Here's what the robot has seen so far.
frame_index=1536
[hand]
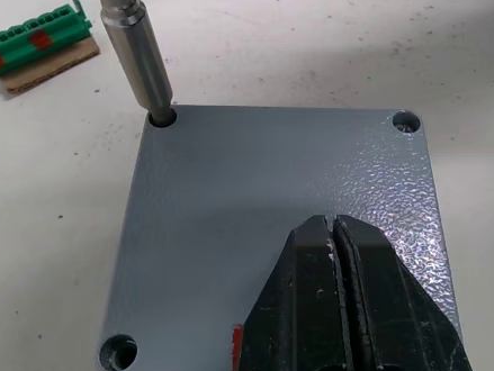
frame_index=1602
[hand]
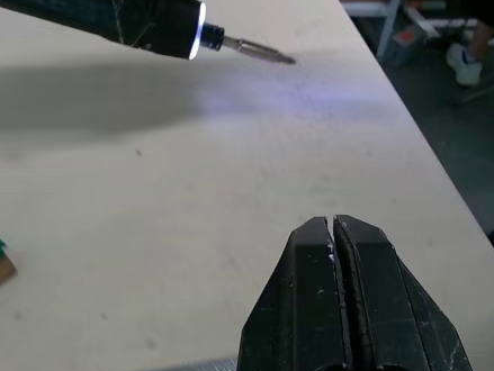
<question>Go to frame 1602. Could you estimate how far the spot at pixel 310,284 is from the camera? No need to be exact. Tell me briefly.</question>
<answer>The spot at pixel 310,284 sits about 3 inches away.</answer>
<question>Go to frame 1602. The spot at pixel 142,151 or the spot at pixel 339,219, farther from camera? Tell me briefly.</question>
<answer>The farther one is the spot at pixel 142,151.</answer>
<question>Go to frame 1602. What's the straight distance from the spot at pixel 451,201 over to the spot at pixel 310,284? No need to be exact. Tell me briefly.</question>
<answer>The distance is about 9 inches.</answer>
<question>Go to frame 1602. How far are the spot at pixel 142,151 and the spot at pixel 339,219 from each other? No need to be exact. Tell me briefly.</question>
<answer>They're about 8 inches apart.</answer>
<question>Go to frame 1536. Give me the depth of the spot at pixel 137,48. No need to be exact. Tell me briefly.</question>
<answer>Approximately 4 inches.</answer>
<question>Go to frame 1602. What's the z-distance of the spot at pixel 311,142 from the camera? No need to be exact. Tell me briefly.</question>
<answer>Looks like 11 inches.</answer>
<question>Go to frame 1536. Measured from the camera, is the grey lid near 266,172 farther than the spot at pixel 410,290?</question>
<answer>Yes</answer>
